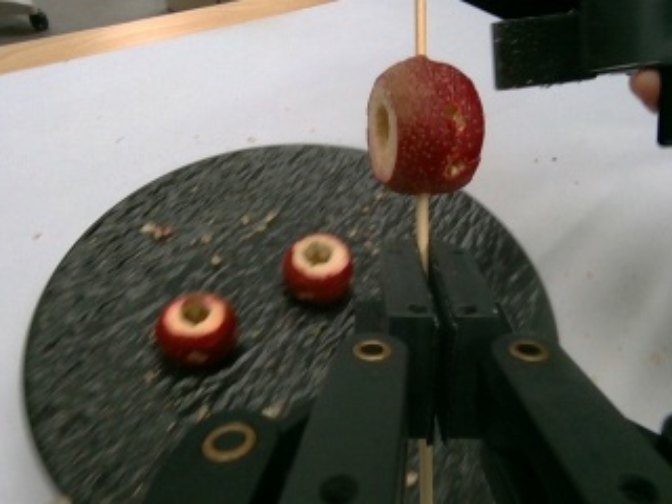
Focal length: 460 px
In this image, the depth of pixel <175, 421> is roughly 164 millimeters.
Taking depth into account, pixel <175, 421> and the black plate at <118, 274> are 72 millimeters apart.
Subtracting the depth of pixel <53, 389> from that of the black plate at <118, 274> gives 39 millimeters.
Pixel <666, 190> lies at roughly 292 millimeters from the camera.
